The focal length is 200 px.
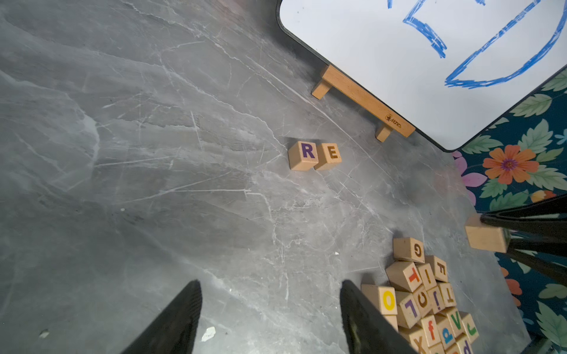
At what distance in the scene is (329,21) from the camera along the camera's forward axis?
28.5 centimetres

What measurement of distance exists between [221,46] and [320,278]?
341 millimetres

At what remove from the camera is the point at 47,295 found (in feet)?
0.495

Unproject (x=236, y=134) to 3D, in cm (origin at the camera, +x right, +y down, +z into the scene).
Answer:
(-5.1, -5.5, 26.5)

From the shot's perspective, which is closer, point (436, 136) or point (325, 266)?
point (325, 266)

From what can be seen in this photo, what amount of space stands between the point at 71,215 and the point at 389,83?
0.443 m

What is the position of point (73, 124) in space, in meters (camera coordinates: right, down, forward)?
(-0.195, -0.050, 0.193)

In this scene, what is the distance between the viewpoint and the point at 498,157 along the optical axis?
19.39 inches

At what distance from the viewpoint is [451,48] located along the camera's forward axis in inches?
11.68

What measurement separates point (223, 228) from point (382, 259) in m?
0.248

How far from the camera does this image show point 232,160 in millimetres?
251

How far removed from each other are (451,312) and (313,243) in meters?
0.234

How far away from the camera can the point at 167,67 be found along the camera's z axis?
0.832ft

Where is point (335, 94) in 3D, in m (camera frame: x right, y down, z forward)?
(0.119, -0.154, 0.387)

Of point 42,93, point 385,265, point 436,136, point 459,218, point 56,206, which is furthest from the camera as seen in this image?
point 459,218

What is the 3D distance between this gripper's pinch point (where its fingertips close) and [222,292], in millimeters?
131

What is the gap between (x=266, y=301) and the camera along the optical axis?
0.708 feet

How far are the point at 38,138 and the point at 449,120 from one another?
22.12 inches

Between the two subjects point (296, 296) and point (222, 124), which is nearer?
point (296, 296)

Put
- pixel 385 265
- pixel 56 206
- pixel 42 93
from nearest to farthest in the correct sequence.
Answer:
pixel 56 206 → pixel 42 93 → pixel 385 265

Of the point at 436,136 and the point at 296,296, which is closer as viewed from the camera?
the point at 296,296

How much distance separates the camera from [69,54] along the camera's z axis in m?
0.211

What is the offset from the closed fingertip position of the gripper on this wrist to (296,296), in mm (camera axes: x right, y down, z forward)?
(26, 79, 135)

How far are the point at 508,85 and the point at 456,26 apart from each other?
0.132m

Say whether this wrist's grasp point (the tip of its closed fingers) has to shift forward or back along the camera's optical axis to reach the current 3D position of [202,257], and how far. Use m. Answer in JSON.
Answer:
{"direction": "forward", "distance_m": 0.108}

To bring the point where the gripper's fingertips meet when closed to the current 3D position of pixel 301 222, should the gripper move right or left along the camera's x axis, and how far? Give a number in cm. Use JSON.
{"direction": "right", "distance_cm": 3.6}

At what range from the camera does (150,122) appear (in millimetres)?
223
